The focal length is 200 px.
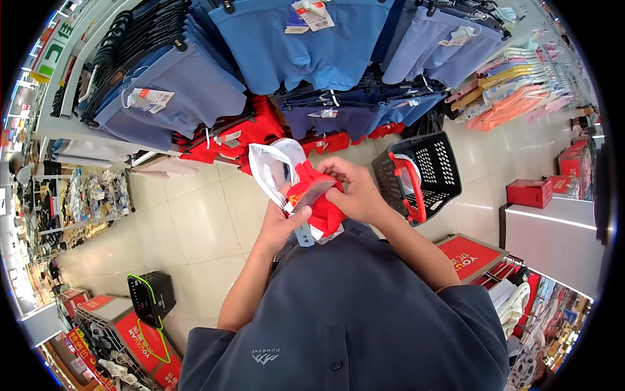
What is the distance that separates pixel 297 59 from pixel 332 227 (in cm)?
37.1

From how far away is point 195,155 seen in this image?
2.128 ft

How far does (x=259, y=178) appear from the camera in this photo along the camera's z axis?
0.369 m

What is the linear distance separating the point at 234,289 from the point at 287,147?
0.347 meters

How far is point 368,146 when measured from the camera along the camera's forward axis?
1397 mm

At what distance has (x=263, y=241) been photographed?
1.131ft

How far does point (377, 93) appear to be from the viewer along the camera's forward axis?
0.573 metres

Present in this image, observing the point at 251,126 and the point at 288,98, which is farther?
the point at 251,126

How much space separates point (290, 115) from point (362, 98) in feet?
0.815

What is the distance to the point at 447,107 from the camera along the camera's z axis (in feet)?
3.642

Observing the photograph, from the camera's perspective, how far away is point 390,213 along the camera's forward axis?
29.7 centimetres

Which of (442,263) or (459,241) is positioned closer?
(442,263)

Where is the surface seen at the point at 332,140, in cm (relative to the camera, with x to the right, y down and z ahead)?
(15.0, -27.5, 99.4)

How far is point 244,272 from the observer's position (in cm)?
34.7

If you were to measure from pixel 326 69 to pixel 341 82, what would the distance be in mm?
60

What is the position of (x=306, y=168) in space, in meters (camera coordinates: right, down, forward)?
(0.005, -0.040, 0.318)

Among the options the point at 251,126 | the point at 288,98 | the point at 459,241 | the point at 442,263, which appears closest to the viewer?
the point at 442,263

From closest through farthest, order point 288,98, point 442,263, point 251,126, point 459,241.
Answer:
point 442,263
point 288,98
point 251,126
point 459,241

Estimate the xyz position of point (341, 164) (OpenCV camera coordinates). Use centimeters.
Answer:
(5.8, -4.4, 30.0)

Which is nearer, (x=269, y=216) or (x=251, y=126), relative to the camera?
(x=269, y=216)

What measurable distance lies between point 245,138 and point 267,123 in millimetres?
122

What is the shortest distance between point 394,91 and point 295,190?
53.3 centimetres

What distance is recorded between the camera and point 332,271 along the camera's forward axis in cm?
30.0
